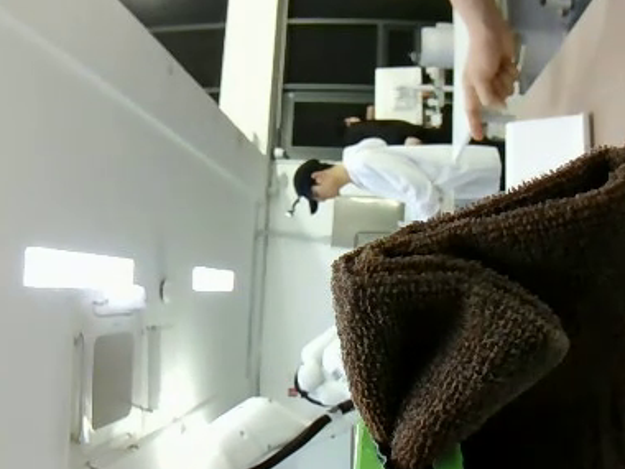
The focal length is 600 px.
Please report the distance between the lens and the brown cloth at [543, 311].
11.3cm
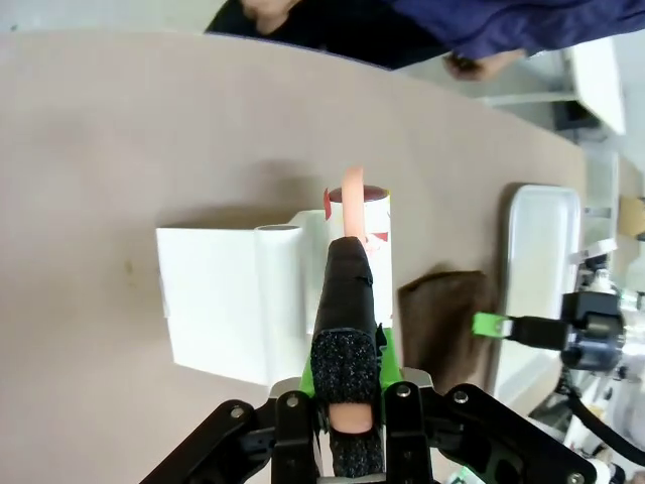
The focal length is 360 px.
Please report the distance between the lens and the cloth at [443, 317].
38.7cm
